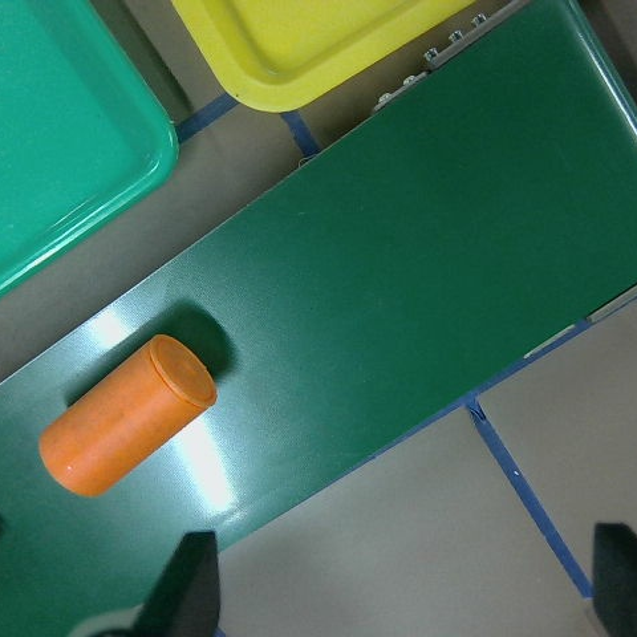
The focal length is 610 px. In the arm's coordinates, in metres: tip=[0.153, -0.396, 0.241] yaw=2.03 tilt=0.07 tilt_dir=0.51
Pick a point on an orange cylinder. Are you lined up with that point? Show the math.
Orange cylinder: pixel (159, 388)
Going straight down, the gripper lands at: (377, 375)
Error right in the picture ≈ -0.109 m
Error up in the picture ≈ 0.003 m
Picture right, in the arm's axes = (cos(yaw), sin(yaw)) = (cos(2.03), sin(2.03)) = (-0.443, 0.896)
Picture up, in the arm's axes = (-sin(yaw), cos(yaw)) = (-0.896, -0.443)
Move = error right × picture right + error up × picture up = -0.109 × (-0.443, 0.896) + 0.003 × (-0.896, -0.443) = (0.046, -0.099) m
Target = tip + move = (0.153, -0.396) + (0.046, -0.099) = (0.199, -0.495) m
Distance to move = √(0.046² + (-0.099)²) = 0.109 m
Lined up (within 0.02 m)? 0.109 ≥ 0.02, so no
